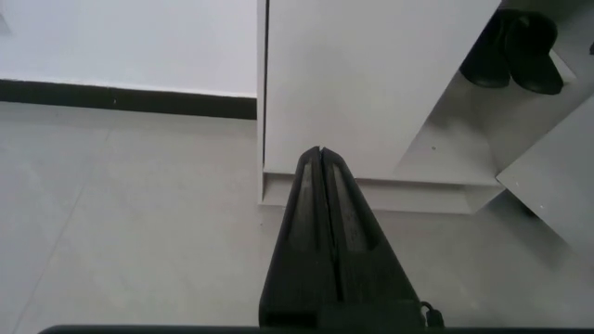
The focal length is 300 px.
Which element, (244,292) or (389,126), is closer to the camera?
(389,126)

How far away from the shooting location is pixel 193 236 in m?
0.69

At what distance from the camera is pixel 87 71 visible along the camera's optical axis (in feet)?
2.51

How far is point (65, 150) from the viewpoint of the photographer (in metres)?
0.77

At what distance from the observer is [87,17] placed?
66.3cm

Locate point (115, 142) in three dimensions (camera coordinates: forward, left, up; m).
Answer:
(0.802, 0.476, 0.074)

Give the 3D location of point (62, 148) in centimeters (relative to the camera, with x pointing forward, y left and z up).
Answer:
(77.3, 59.6, 5.5)

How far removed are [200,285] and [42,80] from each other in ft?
2.21

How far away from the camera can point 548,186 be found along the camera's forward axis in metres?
0.59

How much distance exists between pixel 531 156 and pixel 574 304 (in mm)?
409

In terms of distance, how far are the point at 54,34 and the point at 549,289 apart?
4.294 ft

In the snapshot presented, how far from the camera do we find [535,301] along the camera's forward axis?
702mm

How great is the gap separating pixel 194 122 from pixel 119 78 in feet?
0.70

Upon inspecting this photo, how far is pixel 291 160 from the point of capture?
0.59 m

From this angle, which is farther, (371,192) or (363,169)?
(371,192)

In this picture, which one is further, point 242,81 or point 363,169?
point 242,81

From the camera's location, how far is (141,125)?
83.8 cm

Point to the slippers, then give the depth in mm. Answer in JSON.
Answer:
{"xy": [512, 51], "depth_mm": 518}
